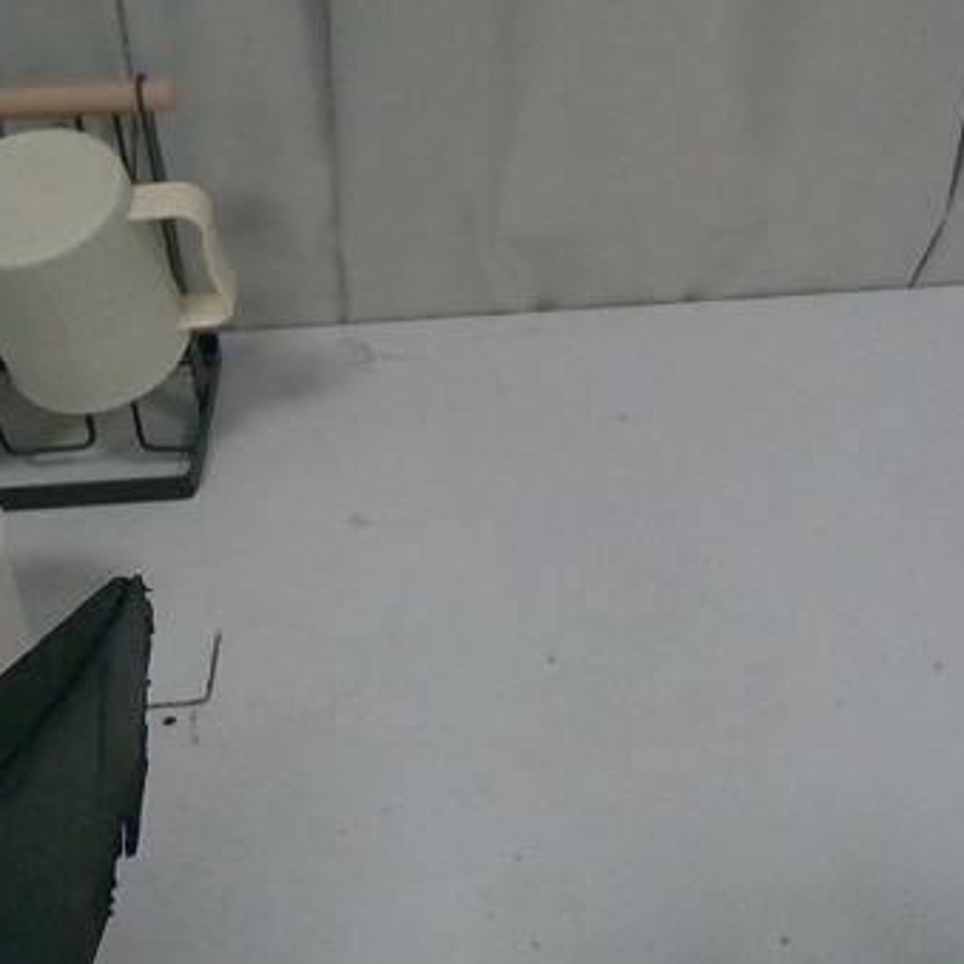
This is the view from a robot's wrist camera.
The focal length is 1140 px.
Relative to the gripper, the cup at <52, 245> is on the left.
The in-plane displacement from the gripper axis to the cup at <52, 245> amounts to 16.5 cm to the left and 11.3 cm down.
